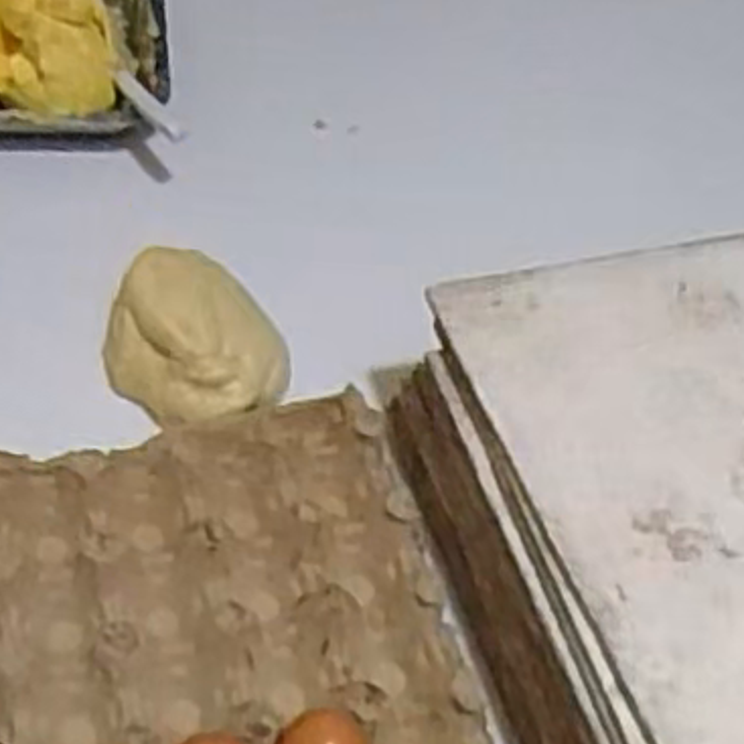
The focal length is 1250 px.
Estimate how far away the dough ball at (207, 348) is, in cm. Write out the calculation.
Endpoints: (101, 349), (288, 349)
Real size ≈ 11.0 cm
Size in the image = 288 - 101 = 187 px
Depth = focal length · real size / size in the image = 1250 · 11.0 / 187 = 73.5 cm
